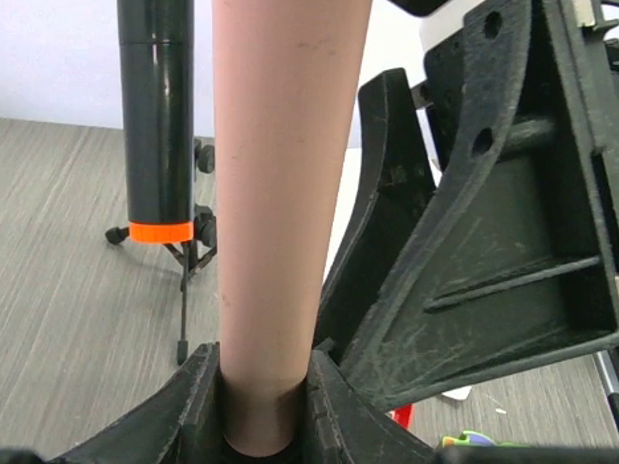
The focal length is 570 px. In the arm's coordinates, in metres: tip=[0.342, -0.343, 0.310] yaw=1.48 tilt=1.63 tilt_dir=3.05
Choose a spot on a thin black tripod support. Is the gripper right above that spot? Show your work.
Thin black tripod support: at (190, 265)
Spot straight below the gripper: below the picture
Error right in the picture: about -0.066 m
Error up in the picture: about 0.298 m
Picture right, in the arm's axes = (cos(yaw), sin(yaw)) = (cos(1.48), sin(1.48)) = (0.091, 0.996)
Picture up, in the arm's axes = (-sin(yaw), cos(yaw)) = (-0.996, 0.091)
Move = error right * picture right + error up * picture up = -0.066 * (0.091, 0.996) + 0.298 * (-0.996, 0.091) = (-0.303, -0.039) m
Target = tip + move = (0.342, -0.343) + (-0.303, -0.039) = (0.039, -0.382) m
Length of the move = sqrt((-0.303)^2 + (-0.039)^2) = 0.305 m
Lined up (within 0.02 m)? 0.305 >= 0.02, so no
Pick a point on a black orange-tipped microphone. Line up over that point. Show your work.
Black orange-tipped microphone: at (155, 102)
Spot straight below the gripper: below the picture
Error right in the picture: about -0.050 m
Error up in the picture: about 0.159 m
Picture right, in the arm's axes = (cos(yaw), sin(yaw)) = (cos(1.48), sin(1.48)) = (0.091, 0.996)
Picture up, in the arm's axes = (-sin(yaw), cos(yaw)) = (-0.996, 0.091)
Move = error right * picture right + error up * picture up = -0.050 * (0.091, 0.996) + 0.159 * (-0.996, 0.091) = (-0.163, -0.035) m
Target = tip + move = (0.342, -0.343) + (-0.163, -0.035) = (0.179, -0.378) m
Length of the move = sqrt((-0.163)^2 + (-0.035)^2) = 0.167 m
Lined up to begin with (within 0.02 m)? 0.167 >= 0.02, so no
